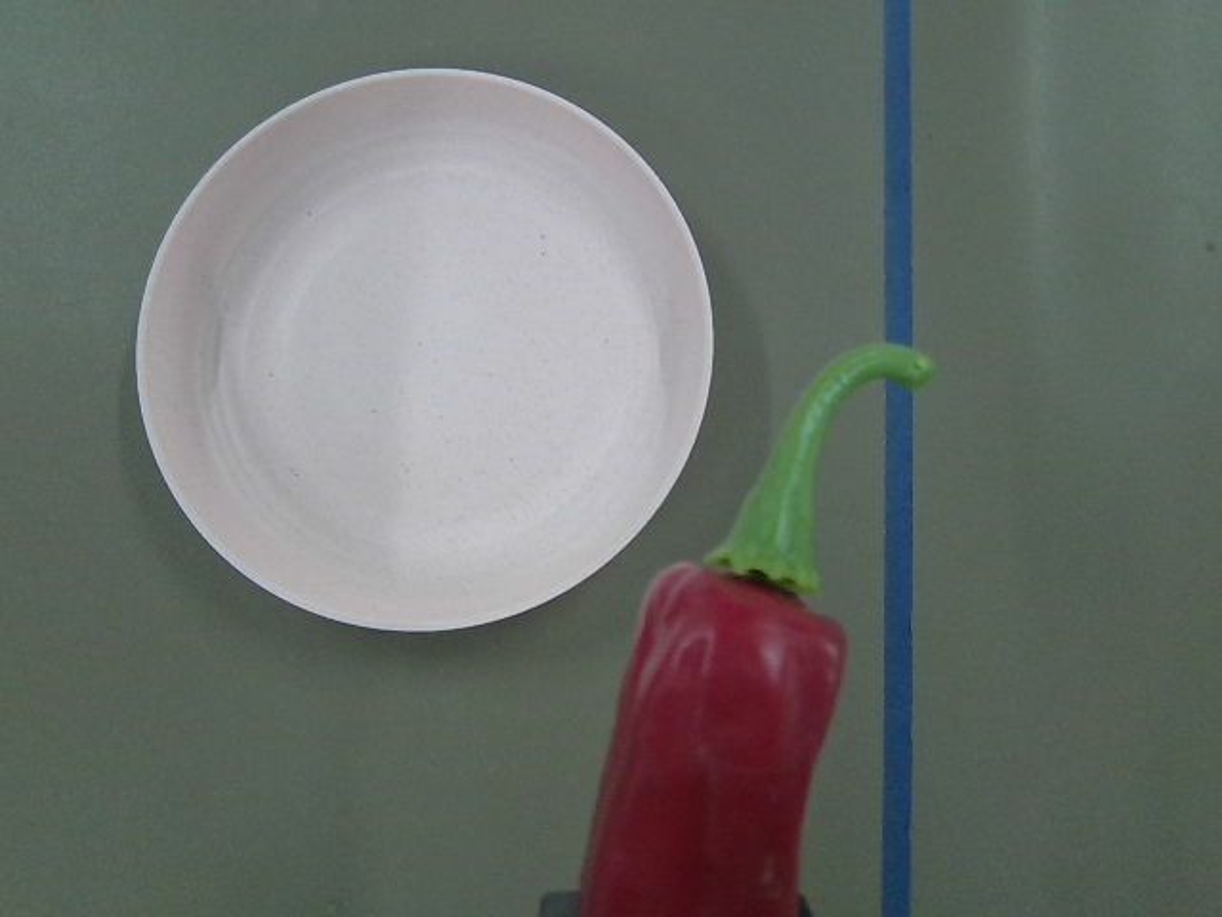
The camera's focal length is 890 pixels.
Out of the chili and the plate, which one is the farther away?
The plate.

For a two-finger grasp, how wide is the plate, in millimetres? Roughly is fine.
Roughly 199 millimeters.

Between the chili at (715, 767) and the plate at (422, 346), what's the distance, in millimetres? Roughly is fine.
Roughly 244 millimeters.

